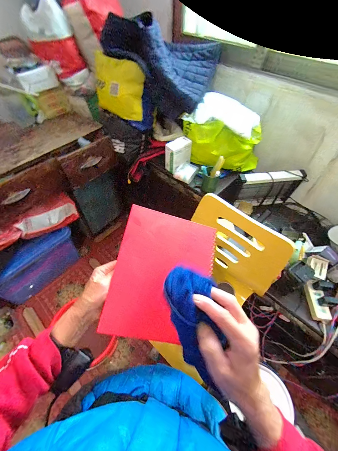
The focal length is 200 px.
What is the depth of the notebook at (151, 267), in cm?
41.7
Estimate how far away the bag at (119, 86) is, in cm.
100.0
